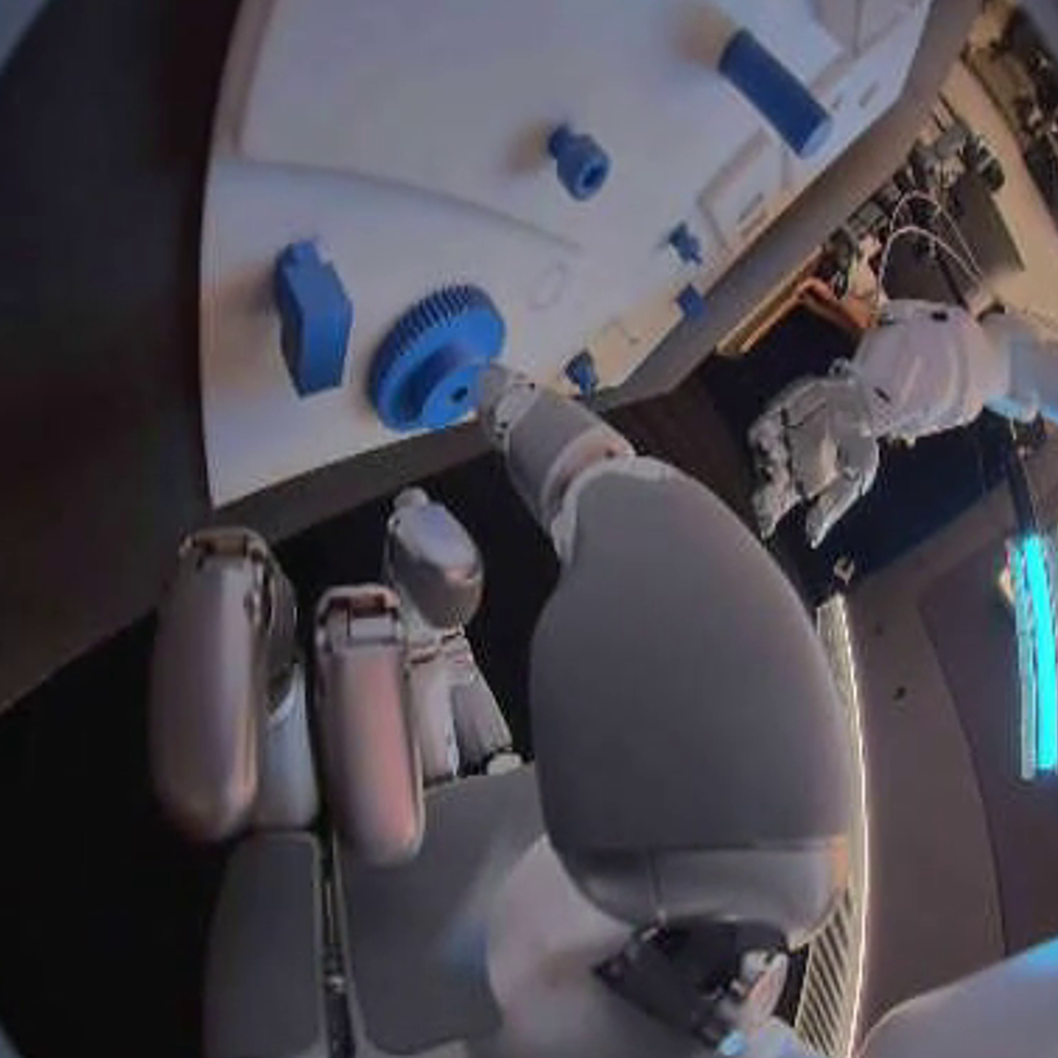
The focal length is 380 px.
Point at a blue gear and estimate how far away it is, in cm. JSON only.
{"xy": [432, 351], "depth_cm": 12.7}
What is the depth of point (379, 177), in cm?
7.2
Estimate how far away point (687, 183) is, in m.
0.15
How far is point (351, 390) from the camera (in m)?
0.13
